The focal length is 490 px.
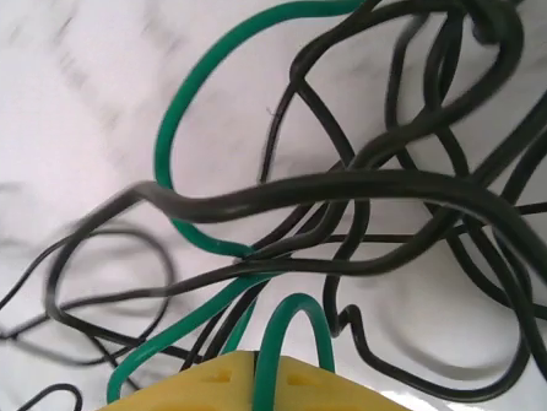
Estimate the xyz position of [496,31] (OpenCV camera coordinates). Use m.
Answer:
(0.044, -0.035, 0.096)

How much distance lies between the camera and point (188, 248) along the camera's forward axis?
139 millimetres

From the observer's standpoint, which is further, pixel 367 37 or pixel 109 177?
pixel 109 177

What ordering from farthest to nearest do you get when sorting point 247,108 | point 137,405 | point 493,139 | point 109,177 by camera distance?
1. point 109,177
2. point 247,108
3. point 493,139
4. point 137,405

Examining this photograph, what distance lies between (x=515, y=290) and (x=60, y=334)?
0.464ft

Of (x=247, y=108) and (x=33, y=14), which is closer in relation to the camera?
(x=247, y=108)

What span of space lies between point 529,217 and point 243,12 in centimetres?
8.3

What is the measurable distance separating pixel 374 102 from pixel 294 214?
33mm

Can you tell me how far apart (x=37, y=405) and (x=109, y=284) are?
0.063 m

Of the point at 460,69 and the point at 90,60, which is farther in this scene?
the point at 90,60

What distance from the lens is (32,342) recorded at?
17.1cm

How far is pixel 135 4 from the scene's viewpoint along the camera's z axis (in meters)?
0.135

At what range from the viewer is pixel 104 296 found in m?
0.155

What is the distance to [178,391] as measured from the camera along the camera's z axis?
74 millimetres

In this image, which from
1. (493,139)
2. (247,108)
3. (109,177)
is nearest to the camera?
(493,139)

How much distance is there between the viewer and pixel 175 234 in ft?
0.459

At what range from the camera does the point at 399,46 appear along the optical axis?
109 mm

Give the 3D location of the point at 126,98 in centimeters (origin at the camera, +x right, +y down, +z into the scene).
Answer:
(-4.3, -3.2, 14.0)

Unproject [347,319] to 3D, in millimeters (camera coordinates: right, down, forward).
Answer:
(18, 28, 121)

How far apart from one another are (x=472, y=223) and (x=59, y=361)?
14.2 cm

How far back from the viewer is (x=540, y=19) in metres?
0.098

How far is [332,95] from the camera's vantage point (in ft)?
0.383

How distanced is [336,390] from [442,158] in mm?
59
